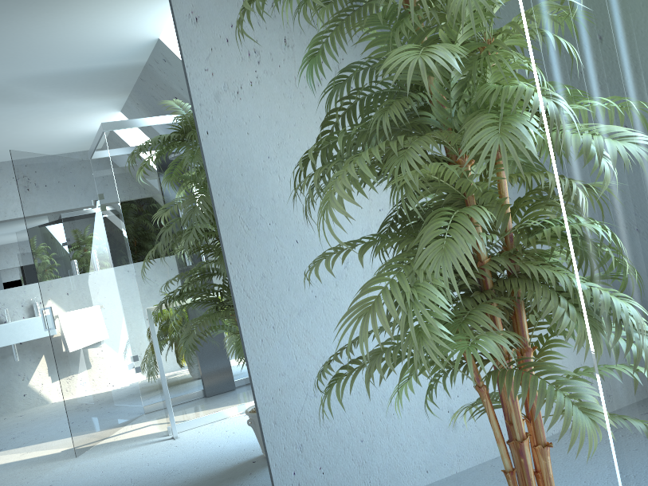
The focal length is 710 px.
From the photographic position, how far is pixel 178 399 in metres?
2.52

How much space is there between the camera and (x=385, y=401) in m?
2.82

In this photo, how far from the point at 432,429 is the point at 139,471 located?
1.17 meters

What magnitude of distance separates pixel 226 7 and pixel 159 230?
0.89 metres

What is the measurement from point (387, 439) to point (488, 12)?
1.75 metres

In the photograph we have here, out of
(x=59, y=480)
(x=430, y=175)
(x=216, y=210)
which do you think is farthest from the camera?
(x=216, y=210)

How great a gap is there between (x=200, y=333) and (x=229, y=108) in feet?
2.77

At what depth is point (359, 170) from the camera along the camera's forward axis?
64.6 inches

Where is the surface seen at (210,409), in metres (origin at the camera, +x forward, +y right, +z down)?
(2.56, -0.41, 0.60)

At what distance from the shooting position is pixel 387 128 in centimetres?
179

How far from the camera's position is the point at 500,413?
119 inches

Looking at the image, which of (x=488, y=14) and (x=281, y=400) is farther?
(x=281, y=400)

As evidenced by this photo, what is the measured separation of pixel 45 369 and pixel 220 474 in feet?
2.36

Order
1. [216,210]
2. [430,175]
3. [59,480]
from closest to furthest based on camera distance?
[430,175]
[59,480]
[216,210]

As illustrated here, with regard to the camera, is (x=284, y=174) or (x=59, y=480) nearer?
(x=59, y=480)

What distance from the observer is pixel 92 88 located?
98.0 inches

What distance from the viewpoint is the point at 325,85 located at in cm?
283

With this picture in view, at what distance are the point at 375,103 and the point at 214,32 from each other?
3.25 feet

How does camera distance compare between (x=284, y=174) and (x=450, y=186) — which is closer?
(x=450, y=186)

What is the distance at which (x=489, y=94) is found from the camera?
1485mm

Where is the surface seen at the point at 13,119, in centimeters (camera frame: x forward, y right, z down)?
(238, -104, -41)

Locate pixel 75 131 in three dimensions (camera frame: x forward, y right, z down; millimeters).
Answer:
(2456, -859, -387)

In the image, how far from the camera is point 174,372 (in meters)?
2.52
